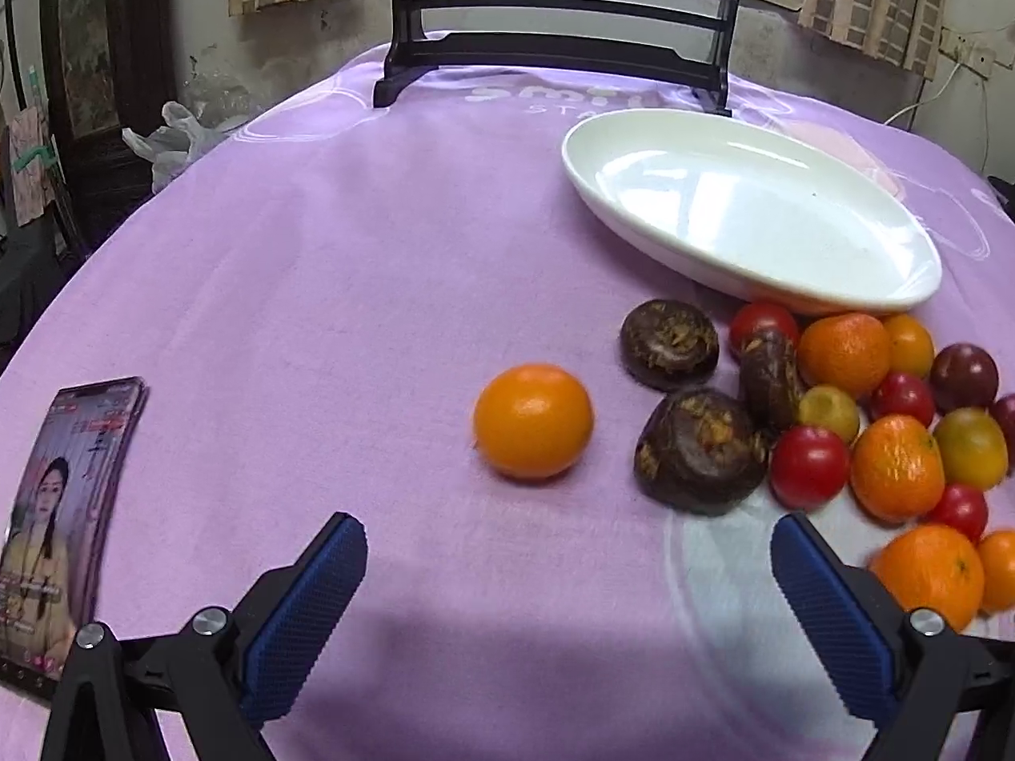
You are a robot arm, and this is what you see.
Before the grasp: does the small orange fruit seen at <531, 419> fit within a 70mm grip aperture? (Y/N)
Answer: Y
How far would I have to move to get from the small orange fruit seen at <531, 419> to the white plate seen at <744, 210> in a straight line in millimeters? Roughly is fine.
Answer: A straight line from the small orange fruit seen at <531, 419> to the white plate seen at <744, 210> would be 235mm long.
